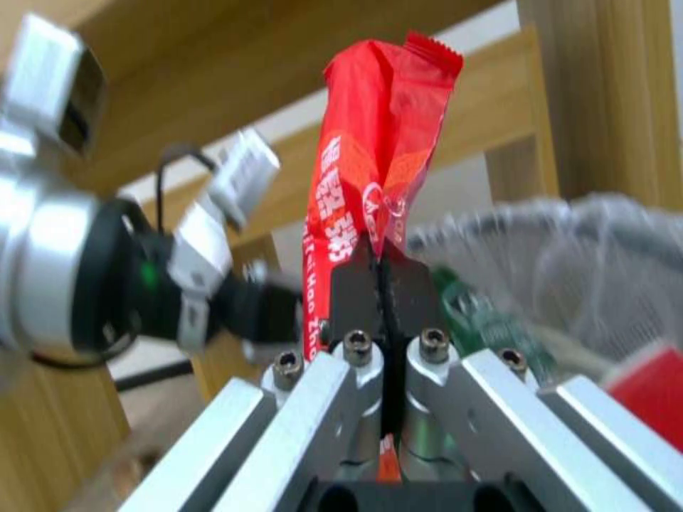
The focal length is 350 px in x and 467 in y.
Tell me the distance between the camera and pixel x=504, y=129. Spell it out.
forty-four centimetres
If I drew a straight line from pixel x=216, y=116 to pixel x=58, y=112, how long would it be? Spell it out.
sixty-four centimetres
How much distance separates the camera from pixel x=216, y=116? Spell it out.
seventy-six centimetres
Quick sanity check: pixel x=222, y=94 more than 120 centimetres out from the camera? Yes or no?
no
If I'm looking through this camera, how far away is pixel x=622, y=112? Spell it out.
forty-two centimetres
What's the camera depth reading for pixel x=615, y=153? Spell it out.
forty-four centimetres
